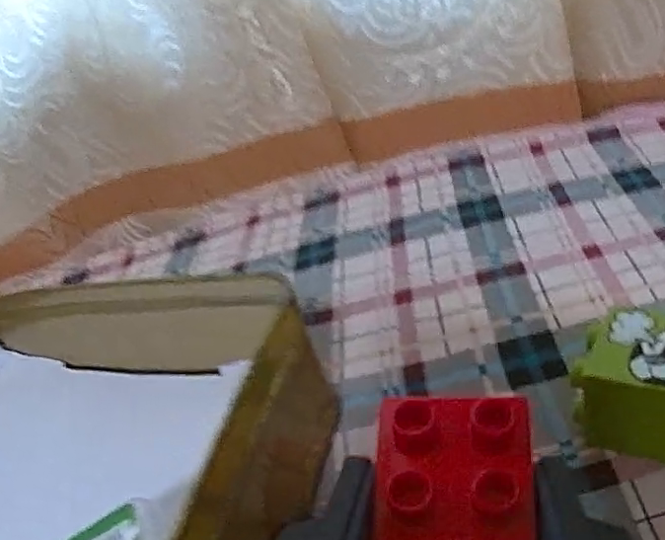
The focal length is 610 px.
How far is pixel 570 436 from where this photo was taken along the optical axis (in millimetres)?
168

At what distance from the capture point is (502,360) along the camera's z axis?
20.5 centimetres

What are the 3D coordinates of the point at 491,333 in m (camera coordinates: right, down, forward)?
(0.059, 0.023, 0.217)

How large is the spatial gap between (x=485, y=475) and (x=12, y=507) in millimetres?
194

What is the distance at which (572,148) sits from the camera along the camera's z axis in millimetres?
321

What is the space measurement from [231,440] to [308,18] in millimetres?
259

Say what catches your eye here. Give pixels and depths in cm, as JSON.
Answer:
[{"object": "green block", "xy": [653, 389], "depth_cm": 13.8}, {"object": "tin", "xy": [271, 397], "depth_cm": 16.0}]

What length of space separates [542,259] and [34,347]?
0.239m

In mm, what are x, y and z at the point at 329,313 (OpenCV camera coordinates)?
(-2, 18, 258)

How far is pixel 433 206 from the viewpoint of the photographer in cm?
30.7

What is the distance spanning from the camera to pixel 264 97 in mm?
345

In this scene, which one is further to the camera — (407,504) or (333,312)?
(333,312)

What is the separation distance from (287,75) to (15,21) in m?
0.191

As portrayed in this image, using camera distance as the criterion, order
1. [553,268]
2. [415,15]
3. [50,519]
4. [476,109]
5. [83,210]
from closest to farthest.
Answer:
[50,519], [553,268], [415,15], [476,109], [83,210]

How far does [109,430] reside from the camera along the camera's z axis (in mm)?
222

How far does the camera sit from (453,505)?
3.96 inches

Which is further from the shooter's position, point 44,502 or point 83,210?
point 83,210

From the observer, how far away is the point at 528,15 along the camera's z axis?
31.2 cm
